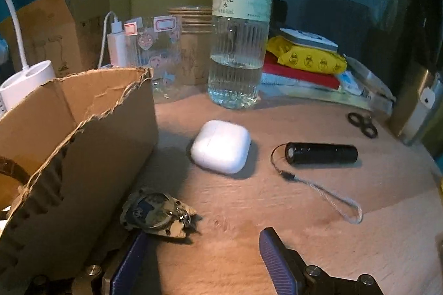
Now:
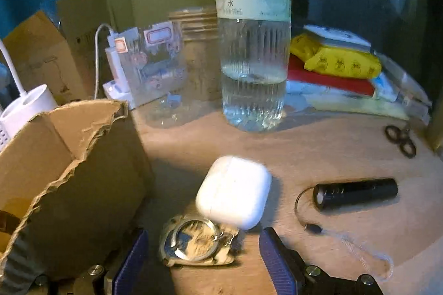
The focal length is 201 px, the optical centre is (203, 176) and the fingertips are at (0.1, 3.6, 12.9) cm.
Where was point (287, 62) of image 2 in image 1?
[264, 55]
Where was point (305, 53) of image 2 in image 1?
[279, 50]
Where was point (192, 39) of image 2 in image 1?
[187, 32]
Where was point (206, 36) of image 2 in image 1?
[199, 30]
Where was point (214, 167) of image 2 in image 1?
[205, 128]
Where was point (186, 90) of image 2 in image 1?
[178, 73]
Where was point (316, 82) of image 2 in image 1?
[288, 75]
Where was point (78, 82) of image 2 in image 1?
[79, 62]
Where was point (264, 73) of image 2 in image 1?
[246, 61]
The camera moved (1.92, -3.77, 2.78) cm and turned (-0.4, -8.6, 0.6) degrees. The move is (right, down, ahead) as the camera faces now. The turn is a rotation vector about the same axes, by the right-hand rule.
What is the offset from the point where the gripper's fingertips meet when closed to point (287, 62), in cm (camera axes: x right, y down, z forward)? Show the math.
In image 1: (264, 55)
Lens distortion: too large to triangulate
Depth by eye ~ 13.8 cm
Right of the camera ~ 7.1 cm
Down from the camera ~ -9.6 cm
Offset = (right, down, depth) - fingertips = (7.1, -9.6, 13.8) - (0.1, 3.6, 12.9) = (7.0, -13.2, 0.9) cm
Would the fingertips close on that exact spot? no
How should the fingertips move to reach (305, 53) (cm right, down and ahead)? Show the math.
In image 1: (279, 50)
Lens distortion: too large to triangulate
Depth by eye ~ 20.1 cm
Right of the camera ~ 13.5 cm
Down from the camera ~ -16.2 cm
Offset = (right, down, depth) - fingertips = (13.5, -16.2, 20.1) - (0.1, 3.6, 12.9) = (13.4, -19.8, 7.2) cm
Would the fingertips close on that exact spot? no
